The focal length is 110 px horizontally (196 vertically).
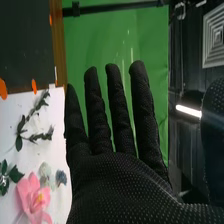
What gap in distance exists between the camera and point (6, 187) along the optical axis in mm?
185

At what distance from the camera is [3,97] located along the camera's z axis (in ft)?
0.62

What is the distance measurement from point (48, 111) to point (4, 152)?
0.508 ft

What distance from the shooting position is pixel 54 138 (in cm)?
35.7

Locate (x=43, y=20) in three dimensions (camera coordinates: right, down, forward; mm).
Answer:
(-210, -154, 337)

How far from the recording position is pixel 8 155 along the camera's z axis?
18.9 centimetres

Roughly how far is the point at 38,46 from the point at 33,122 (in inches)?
4.91

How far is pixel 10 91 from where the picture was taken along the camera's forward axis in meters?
0.20

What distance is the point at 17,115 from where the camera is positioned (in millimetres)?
214

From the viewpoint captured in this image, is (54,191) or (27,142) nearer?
(27,142)

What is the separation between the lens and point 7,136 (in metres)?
0.19

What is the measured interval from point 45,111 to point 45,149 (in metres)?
0.06

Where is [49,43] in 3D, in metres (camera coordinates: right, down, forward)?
(-0.210, -0.126, 0.370)

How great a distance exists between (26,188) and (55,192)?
0.13 meters

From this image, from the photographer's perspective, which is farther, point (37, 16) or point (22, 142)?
point (37, 16)

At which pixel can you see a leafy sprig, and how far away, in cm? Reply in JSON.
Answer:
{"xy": [37, 135], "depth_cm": 26.9}

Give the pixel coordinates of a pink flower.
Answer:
(34, 199)

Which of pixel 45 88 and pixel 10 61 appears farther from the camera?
pixel 45 88

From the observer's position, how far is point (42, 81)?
31.3cm
